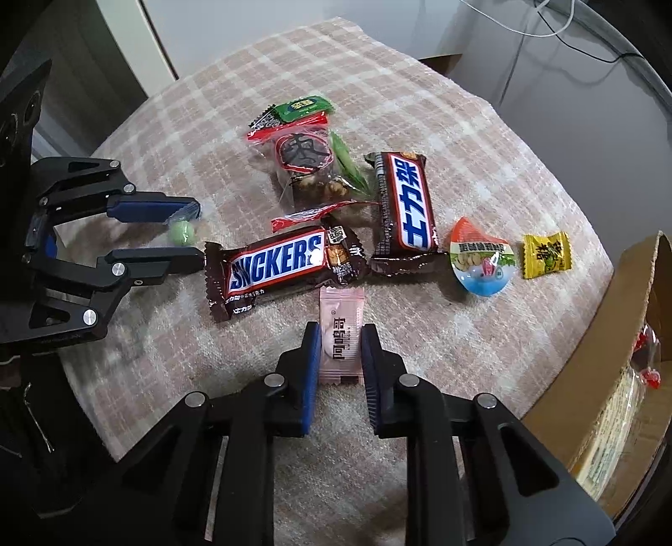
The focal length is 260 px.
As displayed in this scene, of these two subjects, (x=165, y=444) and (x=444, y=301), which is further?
(x=444, y=301)

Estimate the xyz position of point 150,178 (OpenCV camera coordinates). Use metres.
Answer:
(-0.145, -0.067, 0.153)

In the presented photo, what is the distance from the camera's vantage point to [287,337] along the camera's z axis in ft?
0.404

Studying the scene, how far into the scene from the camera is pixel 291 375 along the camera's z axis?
0.081 meters

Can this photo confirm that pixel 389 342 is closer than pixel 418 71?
Yes

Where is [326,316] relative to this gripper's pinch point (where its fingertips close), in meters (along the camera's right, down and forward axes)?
(-0.006, -0.012, -0.005)

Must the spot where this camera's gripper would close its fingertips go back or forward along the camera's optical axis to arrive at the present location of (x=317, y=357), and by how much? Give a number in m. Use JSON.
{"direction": "back", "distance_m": 0.027}

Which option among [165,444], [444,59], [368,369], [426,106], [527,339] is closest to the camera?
[165,444]

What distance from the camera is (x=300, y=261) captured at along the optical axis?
11.7 centimetres

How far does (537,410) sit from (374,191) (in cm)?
16.1

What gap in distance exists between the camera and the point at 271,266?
4.54 inches

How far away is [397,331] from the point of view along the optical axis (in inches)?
4.90

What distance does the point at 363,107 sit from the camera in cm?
16.9

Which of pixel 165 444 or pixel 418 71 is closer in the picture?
pixel 165 444

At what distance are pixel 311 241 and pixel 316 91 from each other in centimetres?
14.2

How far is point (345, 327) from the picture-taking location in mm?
122

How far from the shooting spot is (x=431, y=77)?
0.183m

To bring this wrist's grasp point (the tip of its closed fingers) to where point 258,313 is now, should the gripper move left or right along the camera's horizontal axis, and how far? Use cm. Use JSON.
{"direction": "left", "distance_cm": 4.1}

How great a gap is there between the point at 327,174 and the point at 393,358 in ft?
0.293

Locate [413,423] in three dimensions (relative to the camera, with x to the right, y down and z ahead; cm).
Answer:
(2.2, 4.6, 6.4)

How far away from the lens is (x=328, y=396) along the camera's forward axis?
0.375ft

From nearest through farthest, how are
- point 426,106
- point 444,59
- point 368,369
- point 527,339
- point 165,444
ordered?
point 165,444
point 368,369
point 527,339
point 426,106
point 444,59

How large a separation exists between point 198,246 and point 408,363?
132 millimetres

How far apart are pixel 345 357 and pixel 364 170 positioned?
4.25 inches

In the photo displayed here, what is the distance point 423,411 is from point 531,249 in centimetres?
12.8

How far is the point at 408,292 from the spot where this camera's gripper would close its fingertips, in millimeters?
42

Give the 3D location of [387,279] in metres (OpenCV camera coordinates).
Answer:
(0.026, 0.008, 0.132)
